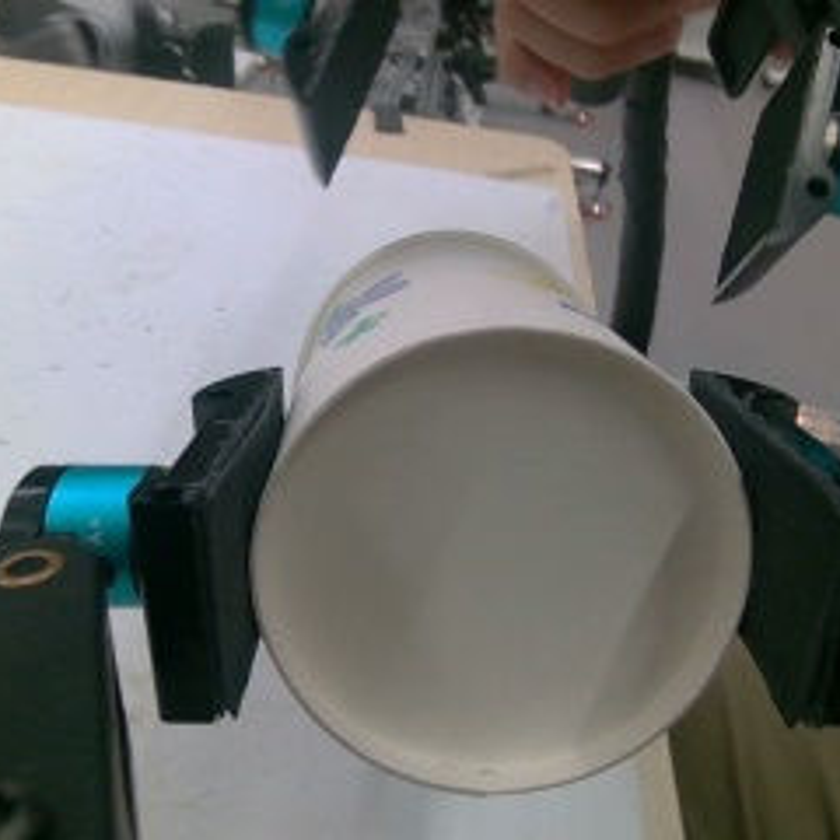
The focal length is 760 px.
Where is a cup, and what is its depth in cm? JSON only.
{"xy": [502, 540], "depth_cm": 8.1}
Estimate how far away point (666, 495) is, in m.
0.080
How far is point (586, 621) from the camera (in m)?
0.083
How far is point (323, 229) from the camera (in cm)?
40.8
